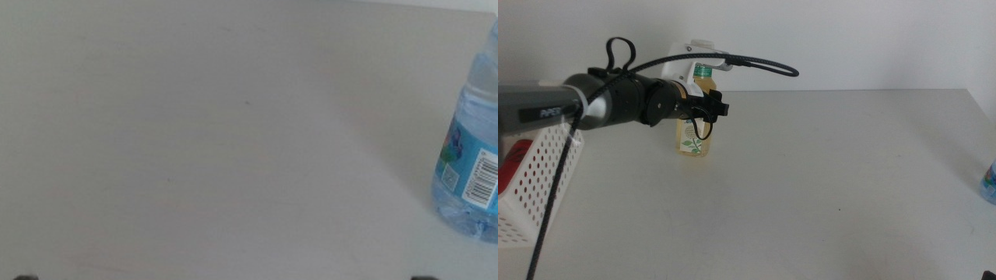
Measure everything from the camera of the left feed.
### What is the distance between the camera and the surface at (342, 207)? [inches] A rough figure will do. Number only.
14

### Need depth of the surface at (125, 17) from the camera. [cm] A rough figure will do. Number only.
55

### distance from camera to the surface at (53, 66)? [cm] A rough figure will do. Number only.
47

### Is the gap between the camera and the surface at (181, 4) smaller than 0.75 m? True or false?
true

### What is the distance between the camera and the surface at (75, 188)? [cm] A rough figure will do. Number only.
35

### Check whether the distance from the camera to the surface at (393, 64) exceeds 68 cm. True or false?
false

